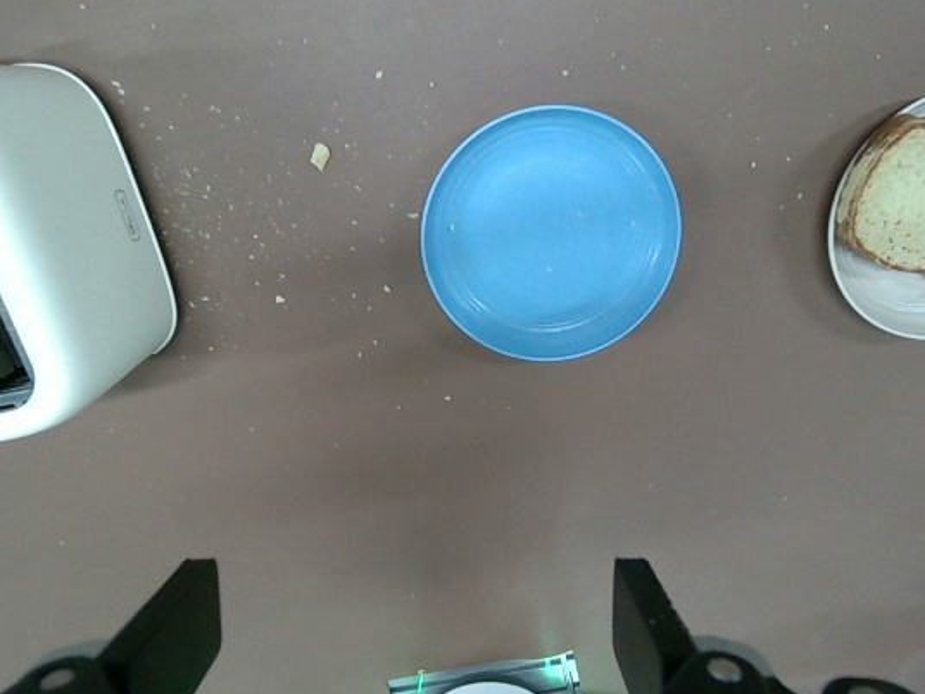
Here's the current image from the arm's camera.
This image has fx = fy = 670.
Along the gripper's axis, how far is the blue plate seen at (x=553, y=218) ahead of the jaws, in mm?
Something like 369 mm.
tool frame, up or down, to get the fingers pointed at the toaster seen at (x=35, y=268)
Move the gripper up.
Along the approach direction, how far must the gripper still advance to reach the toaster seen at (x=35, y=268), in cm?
Around 22.5 cm forward.
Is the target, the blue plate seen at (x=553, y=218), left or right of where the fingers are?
Right for the blue plate seen at (x=553, y=218).
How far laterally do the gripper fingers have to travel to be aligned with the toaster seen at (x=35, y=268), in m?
Around 0.236 m left.
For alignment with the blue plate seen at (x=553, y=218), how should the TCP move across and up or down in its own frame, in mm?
It's 81 mm right and 109 mm up.
